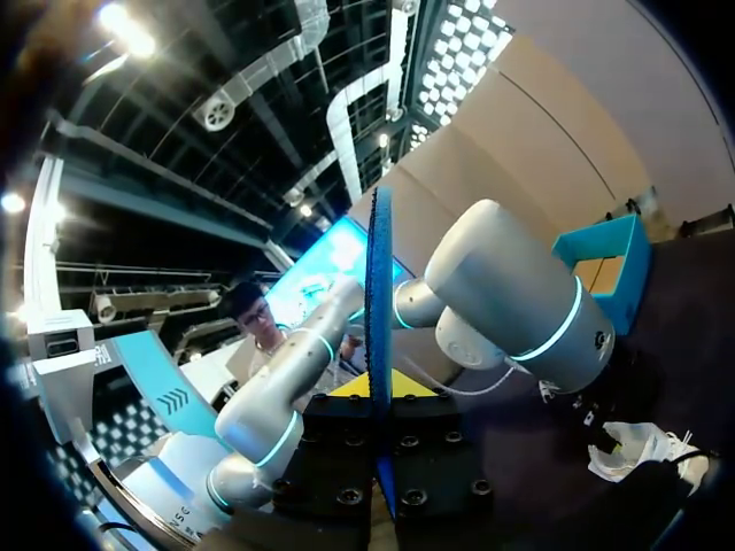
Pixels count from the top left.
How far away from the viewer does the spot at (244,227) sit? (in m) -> about 5.417 metres
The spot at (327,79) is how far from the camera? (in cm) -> about 354.8 centimetres
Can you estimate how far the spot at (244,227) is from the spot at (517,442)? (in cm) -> about 661.1 centimetres
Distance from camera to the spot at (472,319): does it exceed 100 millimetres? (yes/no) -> yes
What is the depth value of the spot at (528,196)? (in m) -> about 2.028 metres
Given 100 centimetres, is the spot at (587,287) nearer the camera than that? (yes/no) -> yes
